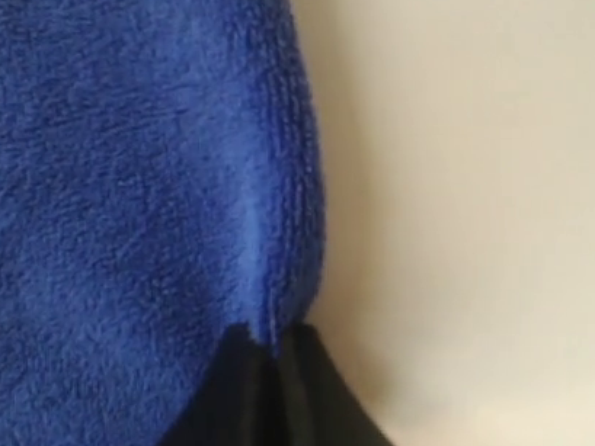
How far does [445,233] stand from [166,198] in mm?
50

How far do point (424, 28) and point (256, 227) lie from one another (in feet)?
0.150

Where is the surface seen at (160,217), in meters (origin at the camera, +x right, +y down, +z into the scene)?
(-0.024, -0.001, 0.126)

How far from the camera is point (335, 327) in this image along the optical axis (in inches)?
5.23

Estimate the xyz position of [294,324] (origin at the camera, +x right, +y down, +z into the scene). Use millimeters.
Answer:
(-1, 16, 114)

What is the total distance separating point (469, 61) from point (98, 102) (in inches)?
2.57

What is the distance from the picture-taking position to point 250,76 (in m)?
0.117

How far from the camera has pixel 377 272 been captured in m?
0.131

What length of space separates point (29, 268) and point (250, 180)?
1.76 inches

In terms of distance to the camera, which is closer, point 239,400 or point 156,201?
point 239,400

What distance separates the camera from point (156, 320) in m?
0.128

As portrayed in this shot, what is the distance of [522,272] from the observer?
0.130m

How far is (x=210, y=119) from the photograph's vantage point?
0.121m

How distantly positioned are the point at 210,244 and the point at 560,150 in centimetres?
6.3

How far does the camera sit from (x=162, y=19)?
0.392 ft

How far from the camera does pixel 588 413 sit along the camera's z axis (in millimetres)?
133

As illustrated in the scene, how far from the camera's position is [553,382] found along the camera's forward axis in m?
0.132

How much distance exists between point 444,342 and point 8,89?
9.0cm

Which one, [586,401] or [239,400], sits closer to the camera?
[239,400]

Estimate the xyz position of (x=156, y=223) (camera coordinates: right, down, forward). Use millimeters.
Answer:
(-25, 0, 126)
